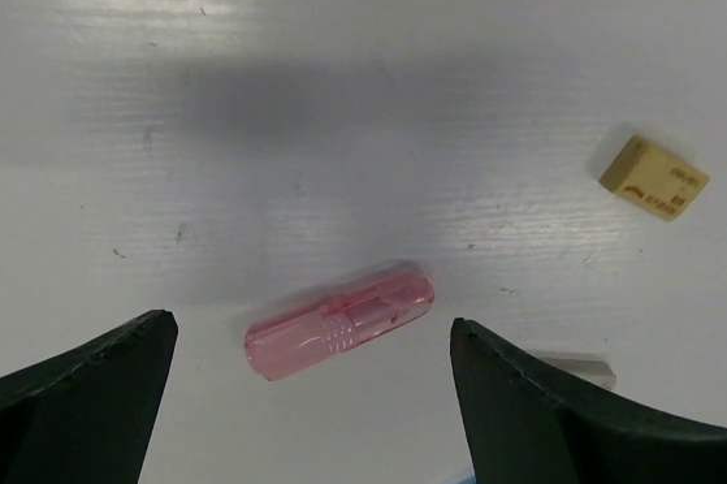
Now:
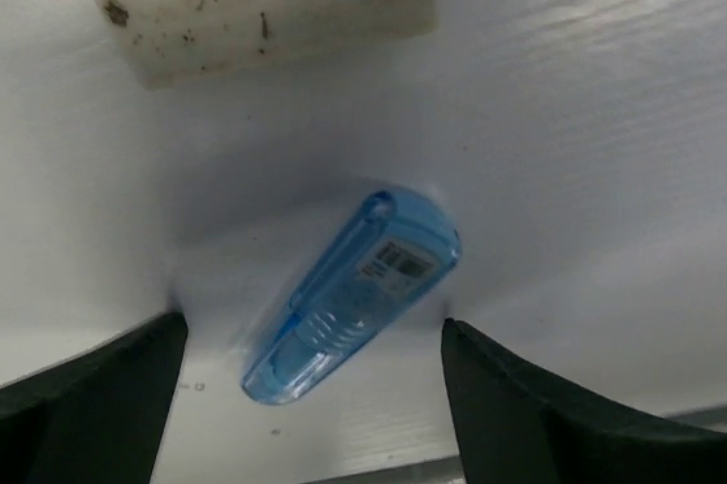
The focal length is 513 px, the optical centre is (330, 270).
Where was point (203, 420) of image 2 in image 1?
out of view
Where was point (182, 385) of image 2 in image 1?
out of view
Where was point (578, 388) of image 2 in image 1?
on the gripper
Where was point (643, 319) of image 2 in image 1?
out of view
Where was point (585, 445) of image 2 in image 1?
on the gripper
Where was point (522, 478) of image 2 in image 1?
on the gripper
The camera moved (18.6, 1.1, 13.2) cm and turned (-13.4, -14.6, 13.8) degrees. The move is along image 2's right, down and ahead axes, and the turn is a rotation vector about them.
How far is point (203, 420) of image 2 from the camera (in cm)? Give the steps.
In image 1: out of view, so can't triangulate
Depth ≈ 18.7 cm
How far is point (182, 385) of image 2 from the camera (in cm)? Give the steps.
In image 1: out of view, so can't triangulate
Depth ≈ 17.2 cm
